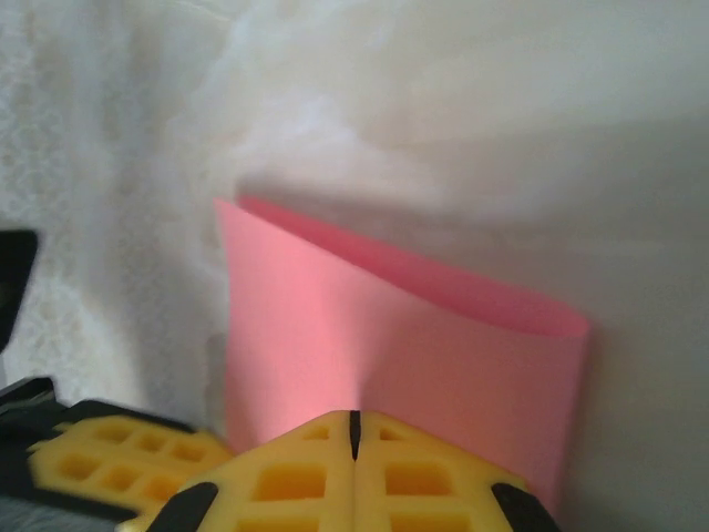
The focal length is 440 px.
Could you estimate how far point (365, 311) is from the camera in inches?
3.62

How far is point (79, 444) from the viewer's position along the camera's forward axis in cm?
12.7

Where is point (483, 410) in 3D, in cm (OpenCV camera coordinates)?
(2.2, 2.4, 7.5)

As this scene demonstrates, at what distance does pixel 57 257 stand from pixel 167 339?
0.582ft

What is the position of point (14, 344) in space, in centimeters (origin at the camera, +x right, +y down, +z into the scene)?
(-37.7, 8.1, 47.8)

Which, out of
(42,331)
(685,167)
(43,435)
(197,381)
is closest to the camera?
(685,167)

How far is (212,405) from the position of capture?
151 millimetres

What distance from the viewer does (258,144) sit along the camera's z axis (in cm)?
11.5

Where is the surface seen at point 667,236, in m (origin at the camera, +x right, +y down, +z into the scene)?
(0.040, -0.004, 0.055)

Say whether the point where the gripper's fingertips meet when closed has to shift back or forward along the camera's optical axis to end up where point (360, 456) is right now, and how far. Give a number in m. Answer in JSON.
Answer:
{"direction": "back", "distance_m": 0.022}

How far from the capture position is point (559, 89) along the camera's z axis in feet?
0.204

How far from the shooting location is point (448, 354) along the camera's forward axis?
0.079 meters

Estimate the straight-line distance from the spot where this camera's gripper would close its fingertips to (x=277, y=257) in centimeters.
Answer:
4.8

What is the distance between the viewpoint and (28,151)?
315 mm

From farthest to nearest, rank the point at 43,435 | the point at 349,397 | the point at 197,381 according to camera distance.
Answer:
the point at 197,381 > the point at 43,435 > the point at 349,397

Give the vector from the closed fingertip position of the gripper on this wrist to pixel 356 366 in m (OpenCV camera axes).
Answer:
(0.000, -0.014, 0.003)

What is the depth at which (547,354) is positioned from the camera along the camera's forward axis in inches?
2.63

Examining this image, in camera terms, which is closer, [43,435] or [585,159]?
[585,159]

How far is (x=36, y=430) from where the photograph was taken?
129 millimetres

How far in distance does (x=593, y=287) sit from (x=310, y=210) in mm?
63

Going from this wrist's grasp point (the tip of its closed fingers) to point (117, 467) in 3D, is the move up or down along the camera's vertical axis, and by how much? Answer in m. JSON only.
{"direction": "down", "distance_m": 0.020}

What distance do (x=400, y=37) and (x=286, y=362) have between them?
0.266ft

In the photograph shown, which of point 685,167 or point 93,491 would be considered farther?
point 93,491

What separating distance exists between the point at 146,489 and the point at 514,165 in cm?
12.1

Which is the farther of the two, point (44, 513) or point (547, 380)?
point (44, 513)

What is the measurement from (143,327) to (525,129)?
17.8cm
